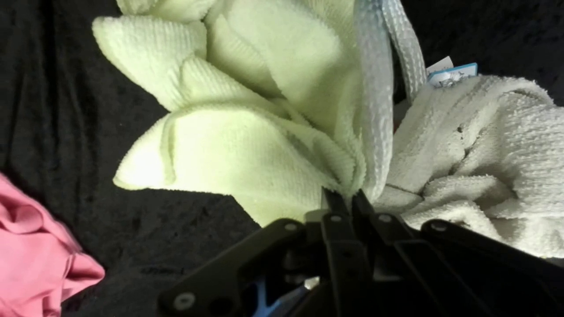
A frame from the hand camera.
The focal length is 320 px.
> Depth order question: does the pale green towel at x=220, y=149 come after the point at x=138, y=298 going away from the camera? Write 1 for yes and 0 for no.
0
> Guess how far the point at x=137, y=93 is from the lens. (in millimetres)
235 millimetres
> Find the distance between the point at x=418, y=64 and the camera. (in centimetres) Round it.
20 centimetres
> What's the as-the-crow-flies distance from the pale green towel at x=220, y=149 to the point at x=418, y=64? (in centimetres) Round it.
13 centimetres
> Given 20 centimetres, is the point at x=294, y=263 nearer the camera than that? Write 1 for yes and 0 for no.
1
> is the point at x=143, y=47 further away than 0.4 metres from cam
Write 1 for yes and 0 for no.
0
